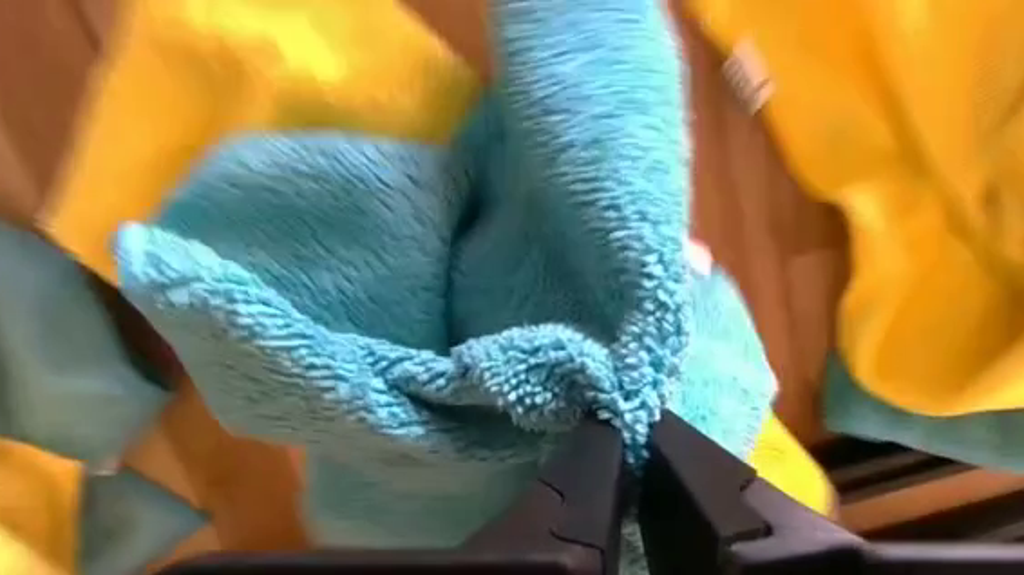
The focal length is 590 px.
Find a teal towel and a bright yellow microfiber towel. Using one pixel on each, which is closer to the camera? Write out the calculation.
Teal towel: pixel (415, 299), depth ≈ 15.8 cm
Bright yellow microfiber towel: pixel (954, 111), depth ≈ 20.5 cm
Depths: 15.8 < 20.5
Answer: teal towel
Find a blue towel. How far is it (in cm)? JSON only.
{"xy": [1019, 440], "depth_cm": 23.2}
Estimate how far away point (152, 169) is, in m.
0.175
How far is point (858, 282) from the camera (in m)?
0.228
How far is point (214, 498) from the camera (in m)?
0.249
